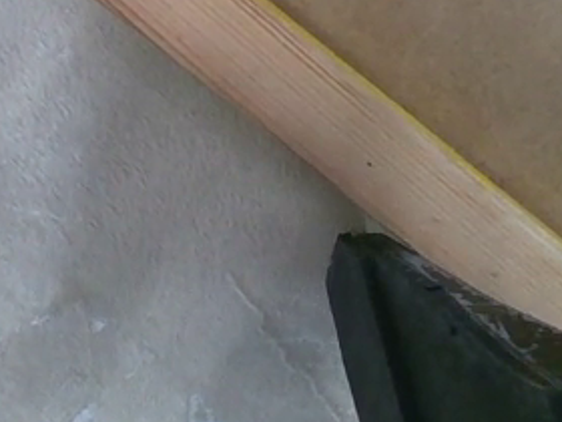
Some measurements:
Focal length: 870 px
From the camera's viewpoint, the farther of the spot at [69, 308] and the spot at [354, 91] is the spot at [69, 308].
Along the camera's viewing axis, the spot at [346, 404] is 6.6 inches out.
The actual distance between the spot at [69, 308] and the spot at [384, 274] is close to 2.4 inches.
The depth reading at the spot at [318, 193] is 6.0 inches.
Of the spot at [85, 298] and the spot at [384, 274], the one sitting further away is the spot at [85, 298].
